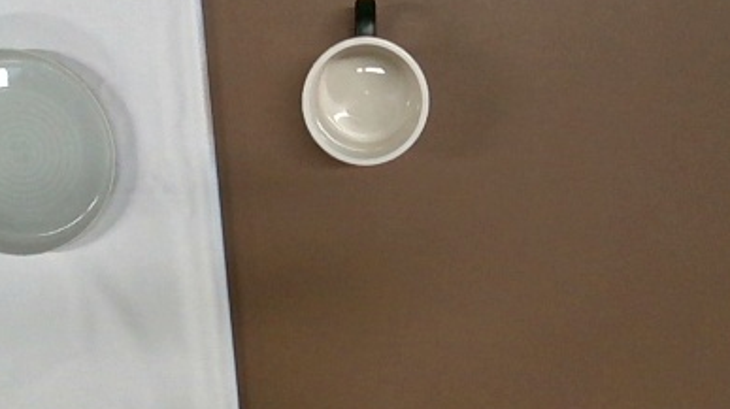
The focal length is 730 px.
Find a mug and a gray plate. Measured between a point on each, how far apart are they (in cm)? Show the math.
Mug: pixel (366, 100), depth ~ 62.5 cm
Gray plate: pixel (14, 149), depth ~ 64.9 cm
Offset in the image plane ~ 31.6 cm
Depth offset = 64.9 - 62.5 = 2.4 cm
Straight-line distance = sqrt(offset in the image plane**2 + depth offset**2) = sqrt(31.6**2 + 2.4**2) = 31.7 cm
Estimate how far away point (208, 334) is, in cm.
67.4
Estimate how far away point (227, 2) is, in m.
0.622
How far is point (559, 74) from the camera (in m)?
0.614
